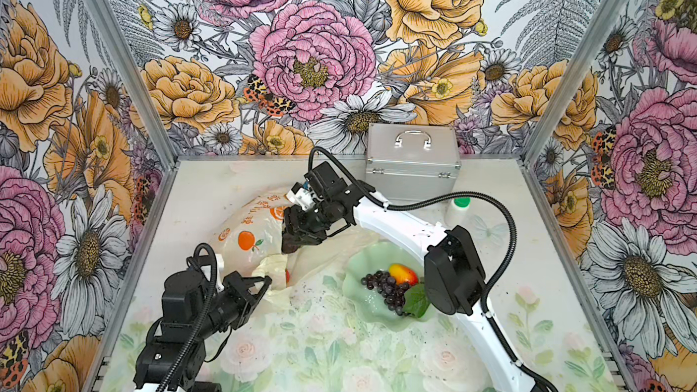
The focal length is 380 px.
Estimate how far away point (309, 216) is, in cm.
84.5
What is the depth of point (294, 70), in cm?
105.2
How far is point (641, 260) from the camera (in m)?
0.835
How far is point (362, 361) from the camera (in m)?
0.836
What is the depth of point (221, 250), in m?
0.827
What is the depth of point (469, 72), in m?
1.055
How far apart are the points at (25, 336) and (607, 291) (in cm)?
126.3
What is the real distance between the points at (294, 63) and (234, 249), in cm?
53.4
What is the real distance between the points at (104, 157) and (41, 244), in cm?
28.1
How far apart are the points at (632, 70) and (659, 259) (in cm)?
42.5
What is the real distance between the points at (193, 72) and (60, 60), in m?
0.325
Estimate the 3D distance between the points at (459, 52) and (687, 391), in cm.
88.2
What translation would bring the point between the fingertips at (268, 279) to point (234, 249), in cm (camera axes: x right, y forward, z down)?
-8.5, 5.7, -5.2
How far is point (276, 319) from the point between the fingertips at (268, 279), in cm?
17.1
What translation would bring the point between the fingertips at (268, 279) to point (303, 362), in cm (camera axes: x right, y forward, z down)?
6.6, 6.2, 19.9
